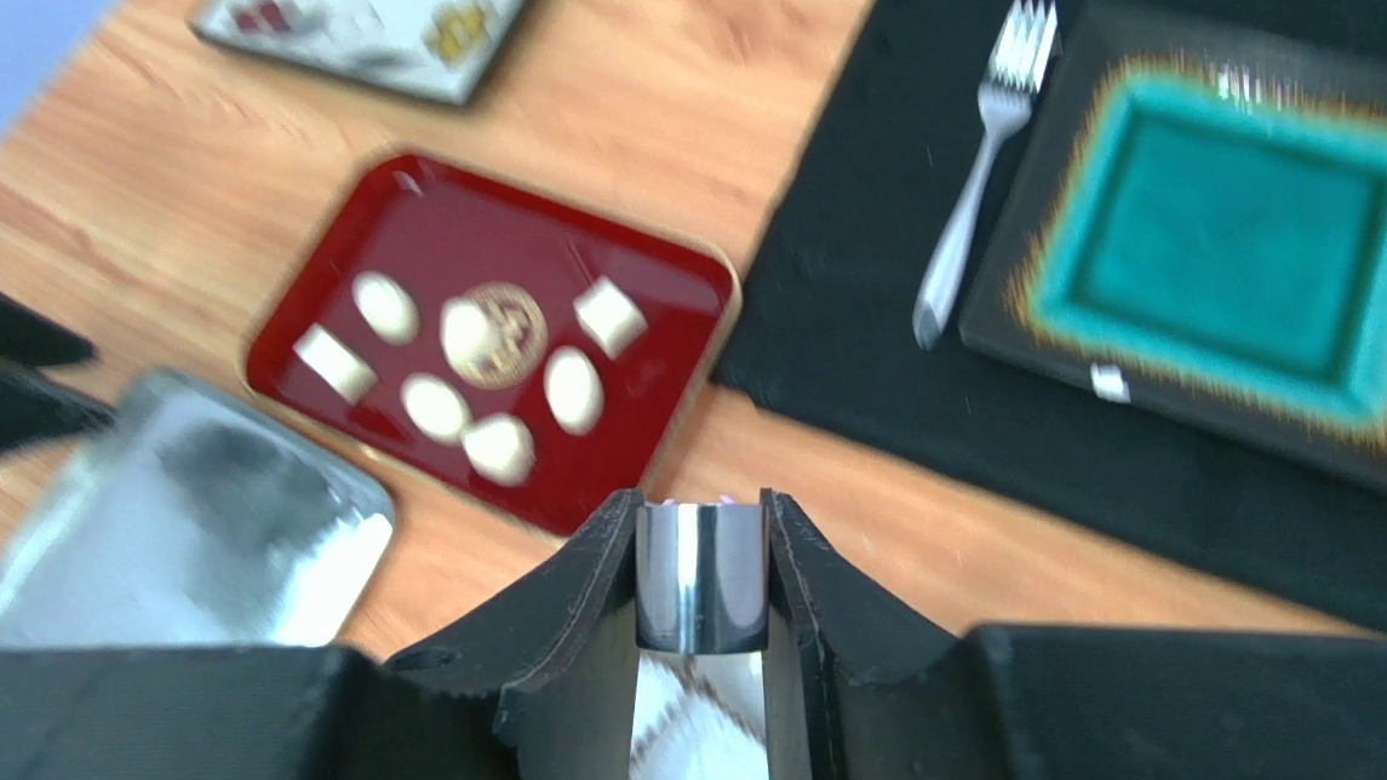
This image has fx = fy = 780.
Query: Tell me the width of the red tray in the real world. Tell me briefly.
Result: Width-wise, the red tray comes in at 163 mm.
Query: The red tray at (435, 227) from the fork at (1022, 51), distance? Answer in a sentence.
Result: The fork at (1022, 51) lies at a distance from the red tray at (435, 227) of about 341 mm.
